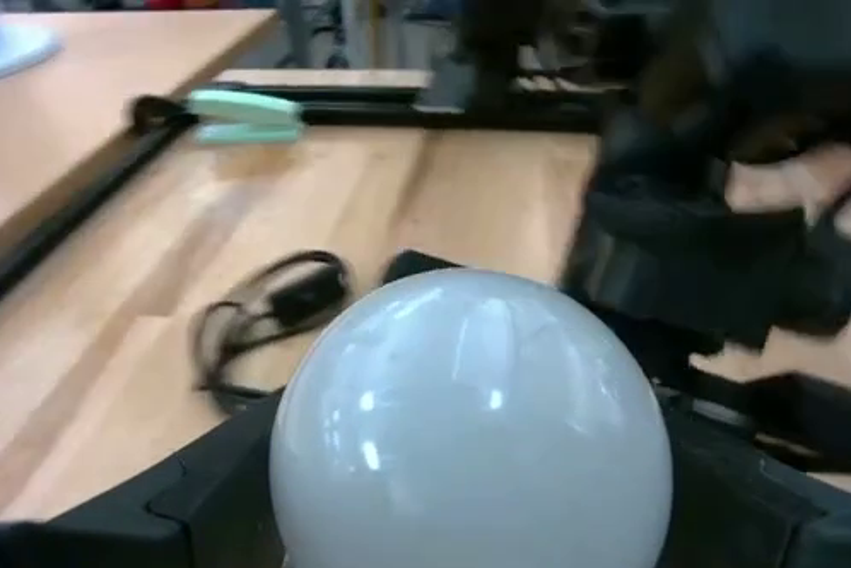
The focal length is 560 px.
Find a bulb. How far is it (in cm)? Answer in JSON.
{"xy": [470, 447], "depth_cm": 6.9}
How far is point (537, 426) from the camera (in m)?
0.07
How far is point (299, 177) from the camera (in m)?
0.56
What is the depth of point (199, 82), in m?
0.81
